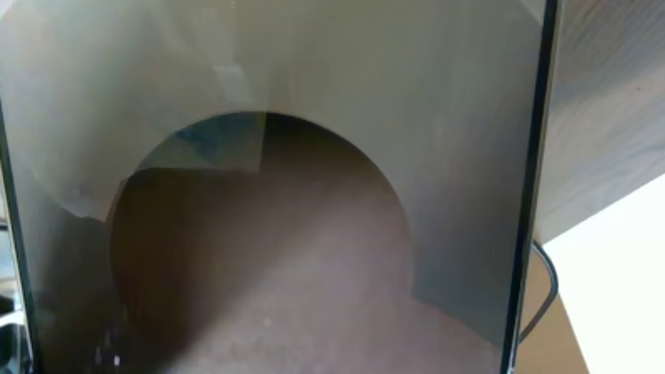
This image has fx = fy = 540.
The distance from the camera to the spot at pixel 142,196 comes out to 2.9 inches.
Seen from the camera, the spot at pixel 187,65 lies at a depth of 2.8 inches.
Between the spot at pixel 413,39 and the spot at pixel 187,65, the distance is 1.2 inches.
